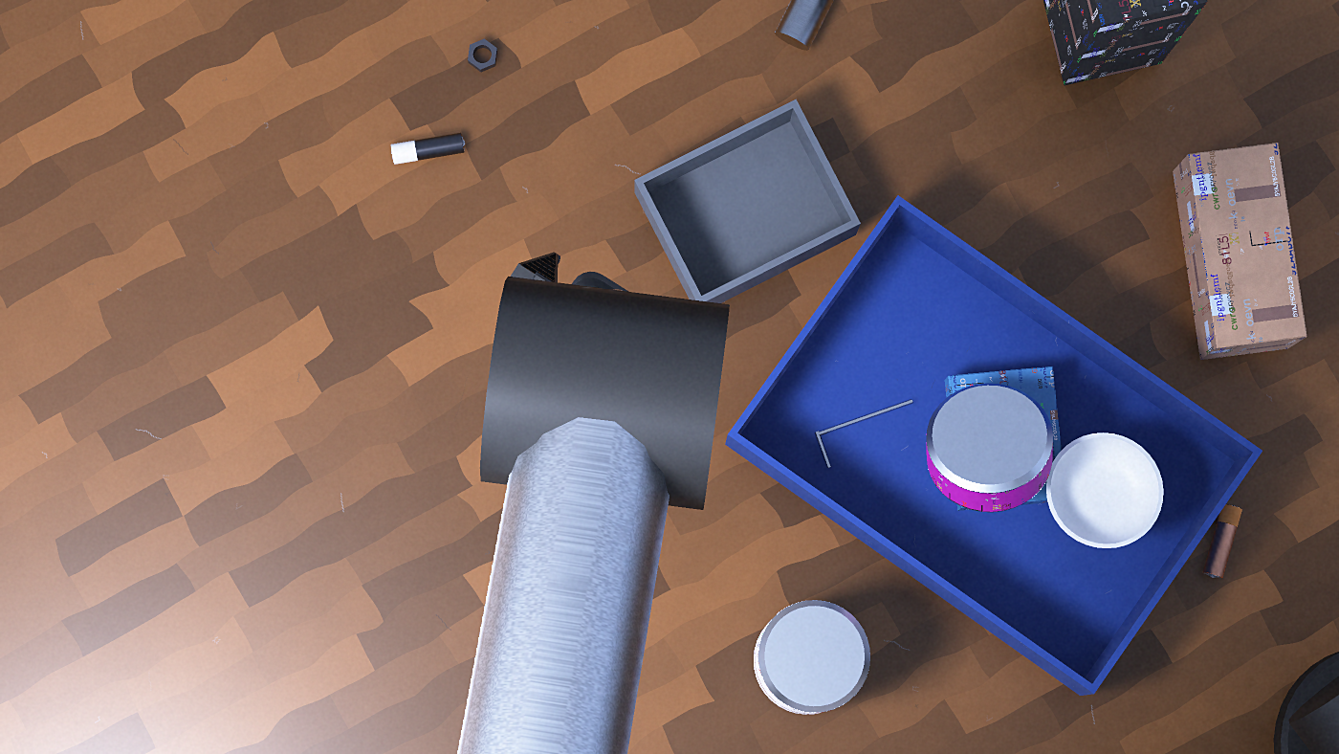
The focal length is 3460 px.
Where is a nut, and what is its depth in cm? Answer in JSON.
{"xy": [480, 45], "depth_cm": 242.5}
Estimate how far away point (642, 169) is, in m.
2.426
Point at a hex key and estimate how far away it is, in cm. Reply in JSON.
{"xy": [852, 422], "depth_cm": 240.1}
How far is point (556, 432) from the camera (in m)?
1.755
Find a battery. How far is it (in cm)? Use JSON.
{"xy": [1222, 541], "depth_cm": 238.6}
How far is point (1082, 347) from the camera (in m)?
2.389
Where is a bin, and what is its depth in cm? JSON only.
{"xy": [747, 206], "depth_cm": 242.0}
